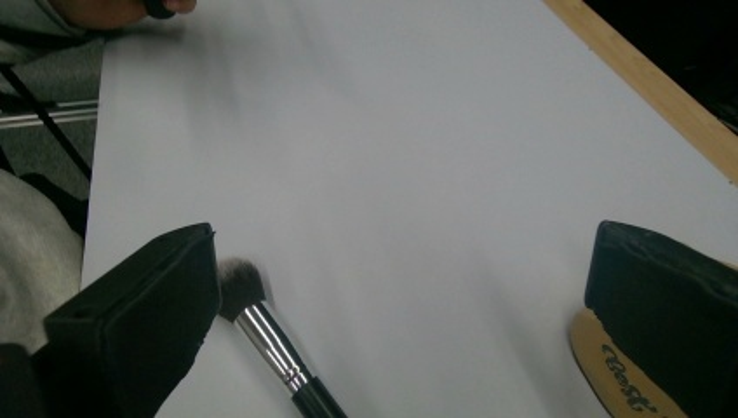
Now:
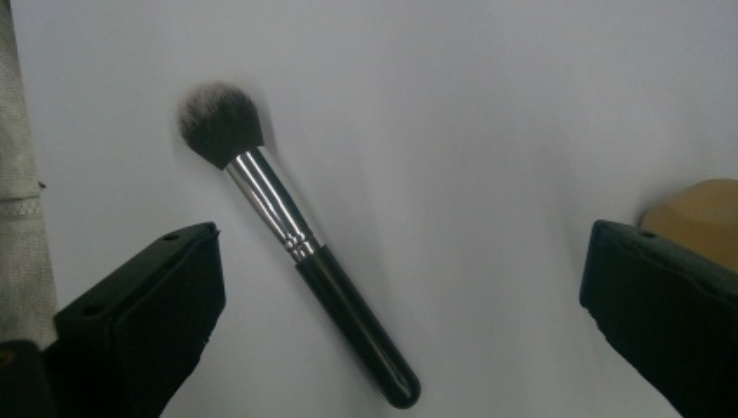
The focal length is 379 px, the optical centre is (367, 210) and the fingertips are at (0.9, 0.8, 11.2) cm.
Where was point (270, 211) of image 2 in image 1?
[271, 351]
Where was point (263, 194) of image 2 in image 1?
[266, 337]
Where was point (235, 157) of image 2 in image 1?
[244, 309]
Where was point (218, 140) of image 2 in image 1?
[232, 297]
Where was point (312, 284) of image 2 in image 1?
[306, 413]
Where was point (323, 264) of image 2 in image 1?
[315, 390]
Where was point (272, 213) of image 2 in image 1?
[273, 352]
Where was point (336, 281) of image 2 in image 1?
[326, 404]
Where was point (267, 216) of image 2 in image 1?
[268, 356]
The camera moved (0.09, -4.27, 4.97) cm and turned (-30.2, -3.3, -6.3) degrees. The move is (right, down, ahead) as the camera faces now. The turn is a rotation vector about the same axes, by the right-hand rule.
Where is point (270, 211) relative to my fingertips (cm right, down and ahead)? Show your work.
In image 1: (271, 351)
Lens distortion: small
Without the rotation = (271, 351) rotated by (30.2, 3.3, 6.3) degrees = (295, 135)
Parallax in y = 135 - 211 = -76 px
Pixels from centre = 135 - 210 = -75 px
Depth = (focal length * move down - pixels from centre * move ahead) / parallax = (379 * (-4.27) - (-75) * 4.97) / (-76) = (-1618.33 - (-372.75)) / (-76) = -1245.58 / (-76) = 16.4 cm
Right of the camera = (x - centre x) * depth / focal length = (270 - 367) * 16.4 / 379 = -4.2 cm
Down from the camera = (y - centre y) * depth / focal length = (211 - 210) * 16.4 / 379 = 0.0 cm
From the fingertips = (right, down, depth) - fingertips = (-4.2, 0.0, 16.4) - (0.9, 0.8, 11.2) = (-5.1, -0.8, 5.2) cm
If I closed now, would that point be between the fingertips? no
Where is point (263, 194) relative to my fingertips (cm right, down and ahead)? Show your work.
In image 1: (266, 337)
Lens distortion: small
Without the rotation = (266, 337) rotated by (30.2, 3.3, 6.3) degrees = (290, 121)
Parallax in y = 121 - 194 = -73 px
Pixels from centre = 121 - 210 = -89 px
Depth = (focal length * move down - pixels from centre * move ahead) / parallax = (379 * (-4.27) - (-89) * 4.97) / (-73) = (-1618.33 - (-442.33)) / (-73) = -1176 / (-73) = 16.1 cm
Right of the camera = (x - centre x) * depth / focal length = (263 - 367) * 16.1 / 379 = -4.4 cm
Down from the camera = (y - centre y) * depth / focal length = (194 - 210) * 16.1 / 379 = -0.7 cm
From the fingertips = (right, down, depth) - fingertips = (-4.4, -0.7, 16.1) - (0.9, 0.8, 11.2) = (-5.3, -1.5, 4.9) cm
If I closed now, would that point be between the fingertips? no
